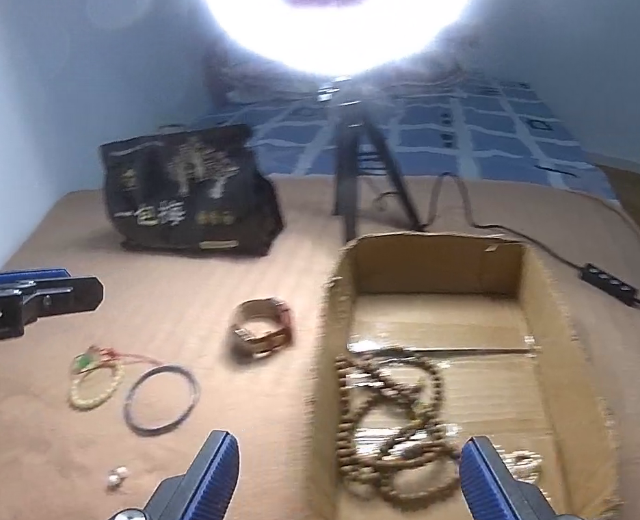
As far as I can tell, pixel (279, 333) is 357 mm from the camera.
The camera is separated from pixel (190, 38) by 1076 mm.
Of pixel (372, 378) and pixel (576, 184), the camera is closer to pixel (372, 378).
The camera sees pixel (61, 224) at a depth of 657 mm.
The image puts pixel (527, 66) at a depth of 1374 mm.
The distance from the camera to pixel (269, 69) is 1139 mm.
